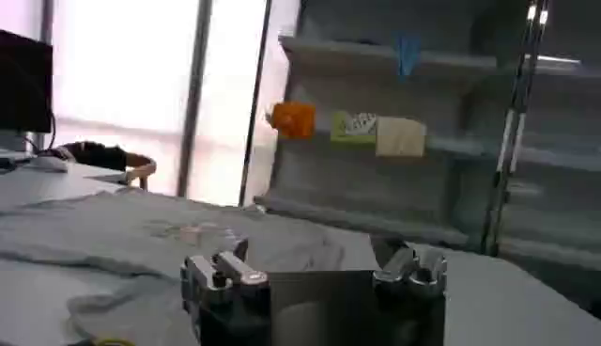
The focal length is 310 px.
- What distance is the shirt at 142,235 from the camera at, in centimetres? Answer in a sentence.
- The shirt at 142,235 has a depth from the camera of 54.2 cm.
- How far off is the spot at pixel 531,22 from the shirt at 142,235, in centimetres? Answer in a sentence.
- Taking depth into account, the shirt at 142,235 and the spot at pixel 531,22 are 134.4 cm apart.
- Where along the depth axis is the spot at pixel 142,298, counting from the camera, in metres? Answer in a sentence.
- The spot at pixel 142,298 sits 0.349 m from the camera.
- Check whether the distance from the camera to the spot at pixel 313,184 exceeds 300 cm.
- No.
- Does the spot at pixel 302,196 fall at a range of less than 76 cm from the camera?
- No.
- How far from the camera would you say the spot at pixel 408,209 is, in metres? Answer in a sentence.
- The distance between the lens and the spot at pixel 408,209 is 1.567 m.
